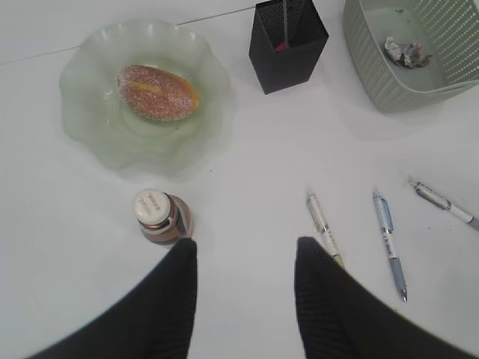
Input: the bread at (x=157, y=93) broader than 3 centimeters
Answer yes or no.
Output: Yes
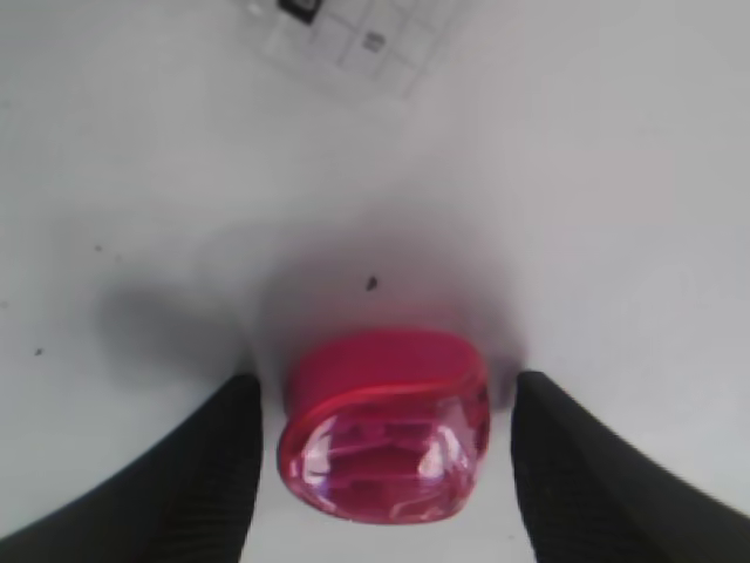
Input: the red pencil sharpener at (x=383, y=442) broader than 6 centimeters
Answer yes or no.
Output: No
